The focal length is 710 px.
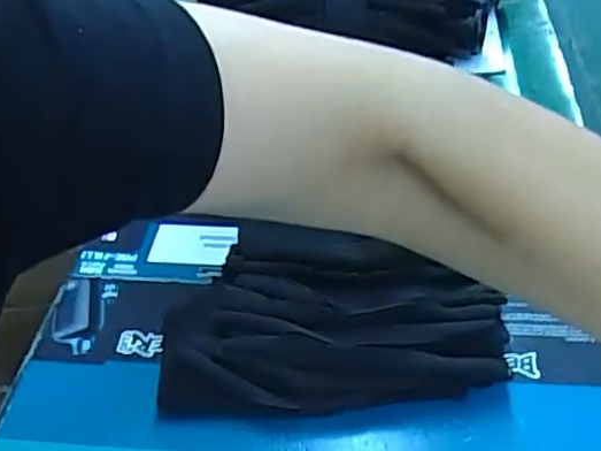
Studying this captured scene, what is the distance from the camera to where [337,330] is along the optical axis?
16.56 inches

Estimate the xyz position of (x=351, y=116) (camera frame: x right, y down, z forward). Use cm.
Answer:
(1.8, -3.9, 25.6)

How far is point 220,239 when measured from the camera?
20.94 inches

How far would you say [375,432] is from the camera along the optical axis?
41.3 centimetres

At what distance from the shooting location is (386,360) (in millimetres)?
410

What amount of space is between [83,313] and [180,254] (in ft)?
0.26

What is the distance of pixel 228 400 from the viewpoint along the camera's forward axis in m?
0.41

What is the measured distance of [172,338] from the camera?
43.7 centimetres

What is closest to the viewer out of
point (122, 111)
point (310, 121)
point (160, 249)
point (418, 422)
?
point (122, 111)

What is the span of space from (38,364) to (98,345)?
0.04 metres

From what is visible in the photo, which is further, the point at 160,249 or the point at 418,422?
the point at 160,249

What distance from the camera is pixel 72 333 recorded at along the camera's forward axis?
1.537ft

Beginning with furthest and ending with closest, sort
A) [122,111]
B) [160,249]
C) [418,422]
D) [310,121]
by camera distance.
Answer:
[160,249] → [418,422] → [310,121] → [122,111]

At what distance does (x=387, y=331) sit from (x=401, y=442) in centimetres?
6.3

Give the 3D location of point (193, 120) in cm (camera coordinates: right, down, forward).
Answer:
(-3.1, -3.1, 21.0)

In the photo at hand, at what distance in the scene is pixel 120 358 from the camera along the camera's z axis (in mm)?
456

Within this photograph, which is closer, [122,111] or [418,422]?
[122,111]

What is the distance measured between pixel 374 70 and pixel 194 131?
0.08 metres

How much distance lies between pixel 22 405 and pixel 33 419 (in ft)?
0.05

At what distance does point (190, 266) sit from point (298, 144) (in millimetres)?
280

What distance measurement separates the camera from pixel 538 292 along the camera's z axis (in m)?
0.25

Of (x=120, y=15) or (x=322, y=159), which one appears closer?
(x=120, y=15)

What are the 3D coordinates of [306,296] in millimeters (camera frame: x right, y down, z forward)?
(3, 43, 432)
